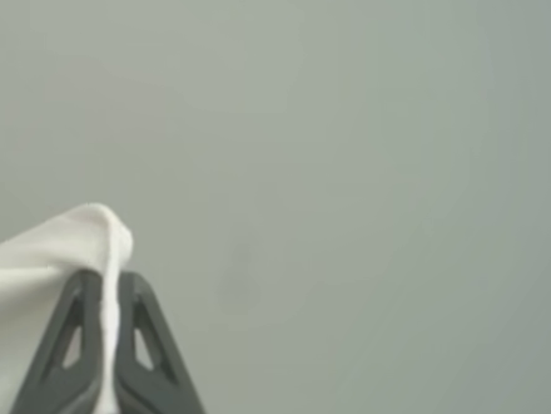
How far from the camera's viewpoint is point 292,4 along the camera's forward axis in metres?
0.44

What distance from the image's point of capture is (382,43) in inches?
17.28

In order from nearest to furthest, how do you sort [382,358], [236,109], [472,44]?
[472,44] → [236,109] → [382,358]

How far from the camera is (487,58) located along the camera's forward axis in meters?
0.43

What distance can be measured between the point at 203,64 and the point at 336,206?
0.473 feet

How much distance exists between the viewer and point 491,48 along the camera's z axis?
429 mm

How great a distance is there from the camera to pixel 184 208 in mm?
494

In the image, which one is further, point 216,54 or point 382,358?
point 382,358

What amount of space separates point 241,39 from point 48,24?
0.14 m

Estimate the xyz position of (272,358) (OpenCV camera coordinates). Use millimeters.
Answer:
(-3, 126, 534)

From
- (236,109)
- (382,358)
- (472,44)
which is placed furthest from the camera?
(382,358)

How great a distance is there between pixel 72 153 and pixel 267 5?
183 mm

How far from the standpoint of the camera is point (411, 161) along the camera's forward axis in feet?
1.55

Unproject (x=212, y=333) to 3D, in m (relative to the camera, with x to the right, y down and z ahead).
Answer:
(-0.052, 0.107, 0.527)

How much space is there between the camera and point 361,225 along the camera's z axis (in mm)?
498

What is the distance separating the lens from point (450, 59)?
0.43 meters

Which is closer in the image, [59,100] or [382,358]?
[59,100]

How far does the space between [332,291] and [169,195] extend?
0.484 ft

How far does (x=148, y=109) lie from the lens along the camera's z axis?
1.540ft

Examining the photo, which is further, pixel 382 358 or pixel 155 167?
pixel 382 358

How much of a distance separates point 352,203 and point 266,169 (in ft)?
0.22

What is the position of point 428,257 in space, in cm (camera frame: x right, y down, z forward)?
(10.7, 3.8, 50.3)

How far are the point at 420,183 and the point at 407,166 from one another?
1.6cm
